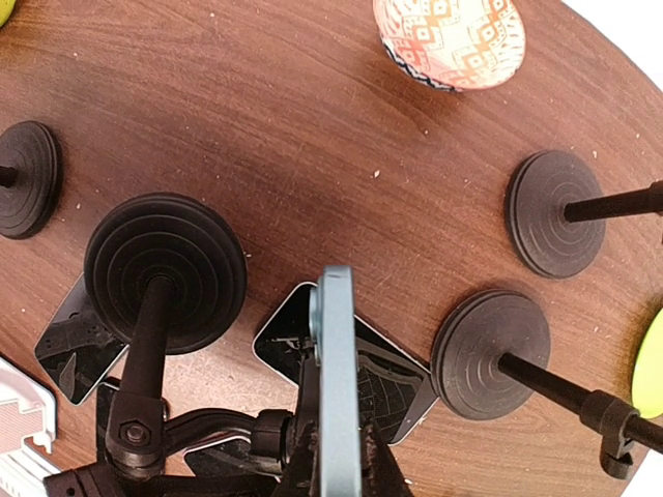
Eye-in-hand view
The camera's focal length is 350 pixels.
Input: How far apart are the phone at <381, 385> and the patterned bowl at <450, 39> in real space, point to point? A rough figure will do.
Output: ~29 cm
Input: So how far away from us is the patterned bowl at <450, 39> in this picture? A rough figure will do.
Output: ~25 cm
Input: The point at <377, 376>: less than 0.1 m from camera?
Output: No
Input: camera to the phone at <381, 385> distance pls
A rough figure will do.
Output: ~26 cm
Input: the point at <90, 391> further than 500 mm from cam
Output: No
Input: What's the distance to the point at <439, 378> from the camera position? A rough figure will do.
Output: ~25 cm
